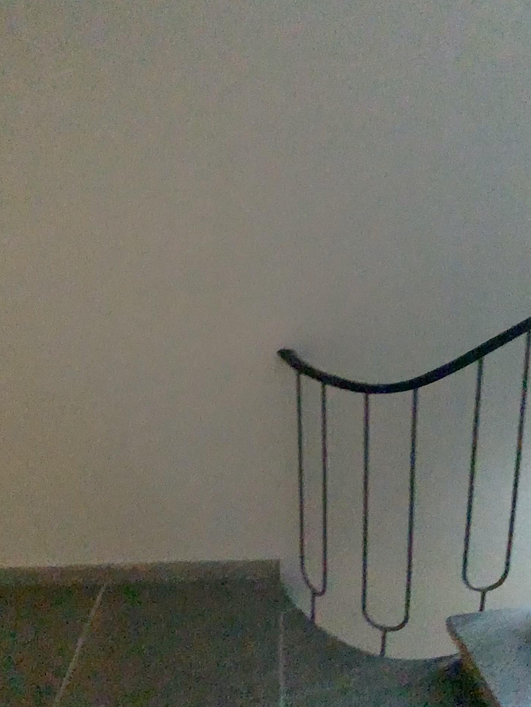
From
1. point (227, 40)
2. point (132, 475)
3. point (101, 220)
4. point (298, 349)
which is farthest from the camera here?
point (132, 475)

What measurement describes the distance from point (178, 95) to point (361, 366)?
106cm

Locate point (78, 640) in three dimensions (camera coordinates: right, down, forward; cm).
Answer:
(-63, 97, 206)

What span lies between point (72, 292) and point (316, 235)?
0.83 metres

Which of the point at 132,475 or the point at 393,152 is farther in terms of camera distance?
the point at 132,475

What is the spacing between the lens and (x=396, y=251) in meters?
2.00

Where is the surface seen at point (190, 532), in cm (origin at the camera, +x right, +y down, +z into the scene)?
(-29, 68, 231)

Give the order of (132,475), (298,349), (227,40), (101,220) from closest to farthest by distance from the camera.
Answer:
(227,40)
(101,220)
(298,349)
(132,475)

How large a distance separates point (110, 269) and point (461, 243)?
1.16m

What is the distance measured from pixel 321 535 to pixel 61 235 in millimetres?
1415

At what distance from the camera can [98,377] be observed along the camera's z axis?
6.99 ft

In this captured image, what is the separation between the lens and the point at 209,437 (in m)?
2.20

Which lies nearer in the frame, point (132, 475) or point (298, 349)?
point (298, 349)

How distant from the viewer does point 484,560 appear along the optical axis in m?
2.31

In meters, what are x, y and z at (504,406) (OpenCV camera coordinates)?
(0.84, 0.19, 2.13)

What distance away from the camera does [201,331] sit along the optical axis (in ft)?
6.82

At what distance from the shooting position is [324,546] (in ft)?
7.53

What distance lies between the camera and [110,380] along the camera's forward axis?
2134 millimetres

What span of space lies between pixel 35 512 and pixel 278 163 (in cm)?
155

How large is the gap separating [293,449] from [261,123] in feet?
3.66

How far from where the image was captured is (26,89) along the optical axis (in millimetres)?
1855

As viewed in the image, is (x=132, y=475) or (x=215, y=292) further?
(x=132, y=475)

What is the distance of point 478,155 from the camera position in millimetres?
1902
